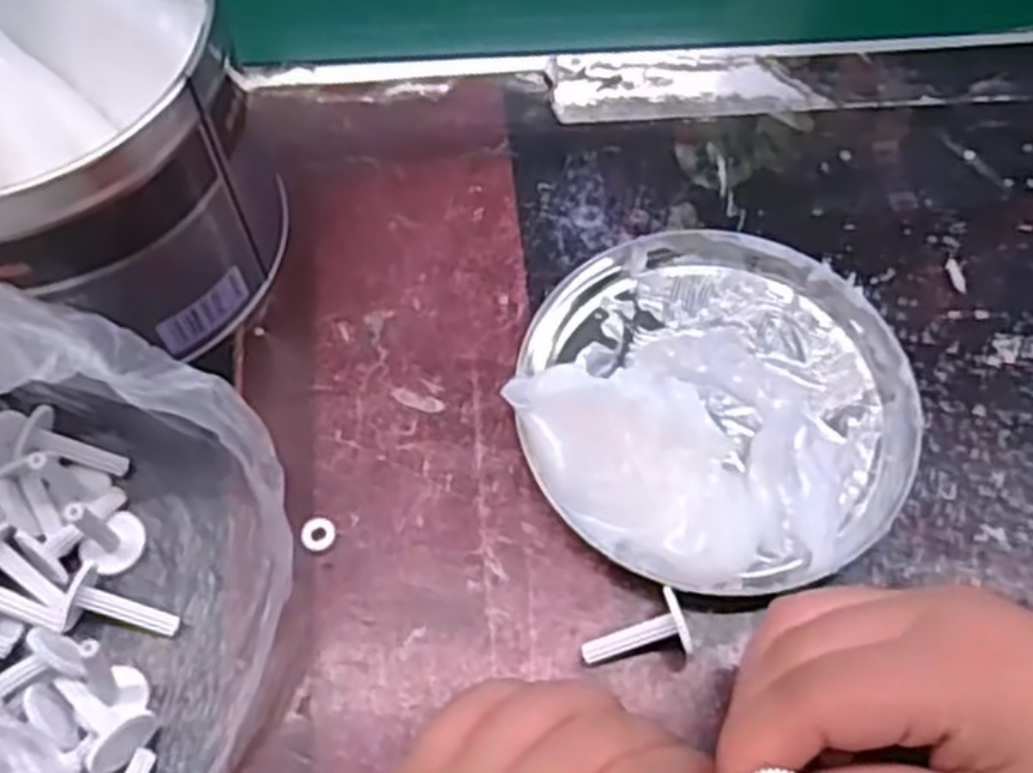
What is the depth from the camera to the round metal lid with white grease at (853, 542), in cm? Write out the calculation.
Edge pixels: (513, 418), (923, 418)
Physical span parallel to the image plane: about 13.4 cm
Apparent span = 923 - 513 = 410 px
Focal length: about 970 px
Depth = focal length * physical span / apparent span = 970 * 13.4 / 410 = 31.7 cm
